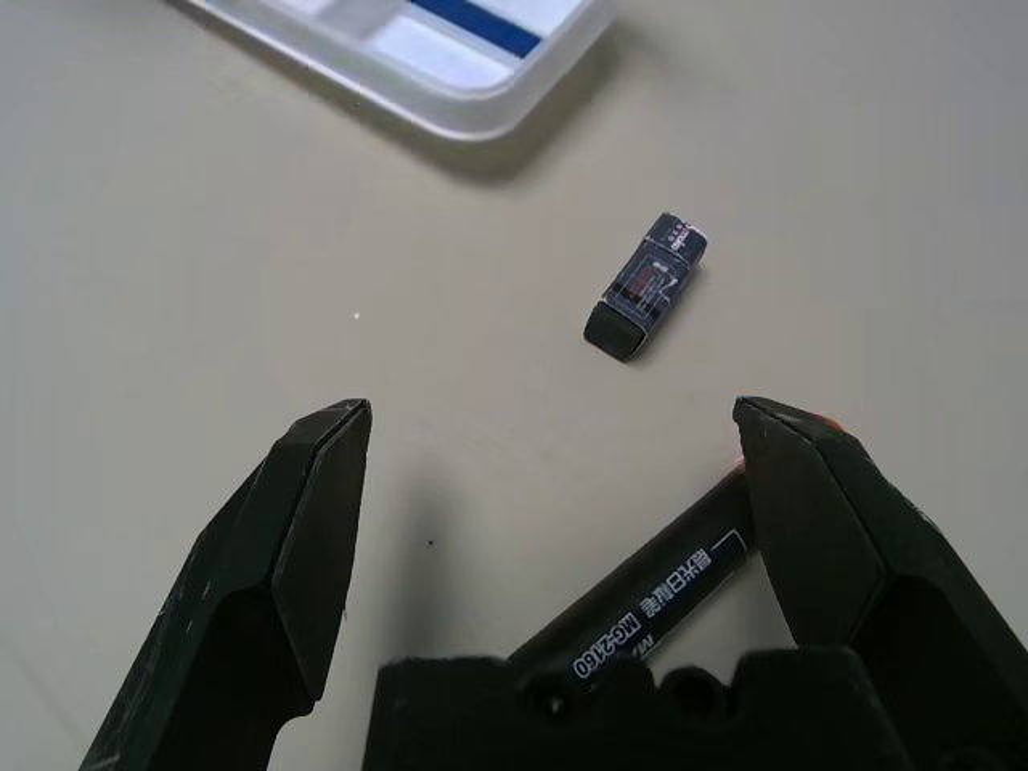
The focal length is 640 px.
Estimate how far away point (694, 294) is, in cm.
18.4
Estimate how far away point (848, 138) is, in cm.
21.4
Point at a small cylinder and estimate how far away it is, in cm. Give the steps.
Position in the image: (656, 591)
Opposite edges: (625, 562), (676, 624)
Apparent size = √((676 - 625)² + (624 - 562)²) = 80 px
Physical size ≈ 1.7 cm
Depth = focal length · physical size / apparent size = 640 · 1.7 / 80 = 13.6 cm
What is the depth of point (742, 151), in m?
0.206
